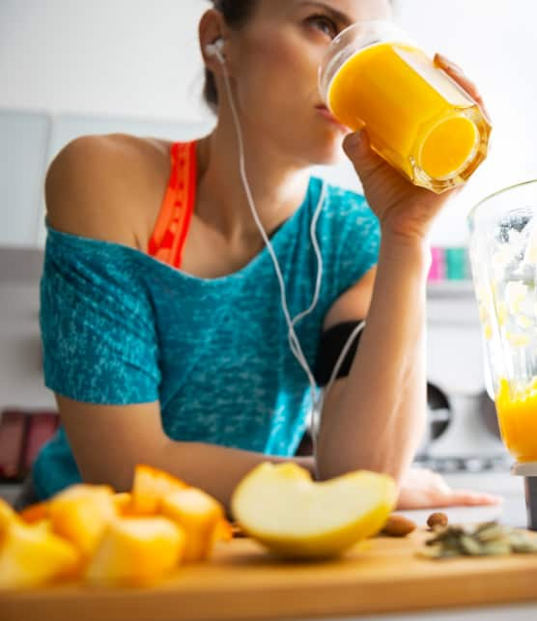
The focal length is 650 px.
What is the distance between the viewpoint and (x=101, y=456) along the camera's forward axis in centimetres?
77

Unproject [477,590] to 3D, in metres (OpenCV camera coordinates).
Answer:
(0.08, 0.11, 0.25)

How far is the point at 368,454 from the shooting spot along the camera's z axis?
80 centimetres

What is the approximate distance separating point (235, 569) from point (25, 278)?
2.04 metres

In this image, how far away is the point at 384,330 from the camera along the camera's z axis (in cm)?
77

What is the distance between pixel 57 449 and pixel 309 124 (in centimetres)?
63

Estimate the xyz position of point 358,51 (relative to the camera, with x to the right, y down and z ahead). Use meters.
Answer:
(0.09, -0.27, 0.68)

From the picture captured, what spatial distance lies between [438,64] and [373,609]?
567 millimetres

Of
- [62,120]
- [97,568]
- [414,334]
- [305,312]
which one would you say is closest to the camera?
[97,568]

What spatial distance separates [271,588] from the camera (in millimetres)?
234

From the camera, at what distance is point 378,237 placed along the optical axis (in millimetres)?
1065

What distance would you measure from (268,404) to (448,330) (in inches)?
63.7

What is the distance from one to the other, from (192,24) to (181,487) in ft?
7.09

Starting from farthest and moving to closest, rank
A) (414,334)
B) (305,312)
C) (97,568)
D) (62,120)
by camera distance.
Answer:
(62,120)
(305,312)
(414,334)
(97,568)

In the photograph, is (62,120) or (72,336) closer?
(72,336)

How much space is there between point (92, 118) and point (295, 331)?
1.40 metres

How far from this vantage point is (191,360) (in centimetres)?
92

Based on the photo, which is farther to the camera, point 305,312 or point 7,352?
point 7,352

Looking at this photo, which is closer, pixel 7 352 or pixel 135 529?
pixel 135 529

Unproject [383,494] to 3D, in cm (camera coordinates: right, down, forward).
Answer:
(5, 9, 30)

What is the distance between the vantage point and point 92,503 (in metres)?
0.28

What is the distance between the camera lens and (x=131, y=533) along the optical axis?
240 millimetres

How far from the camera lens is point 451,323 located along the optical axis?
96.5 inches
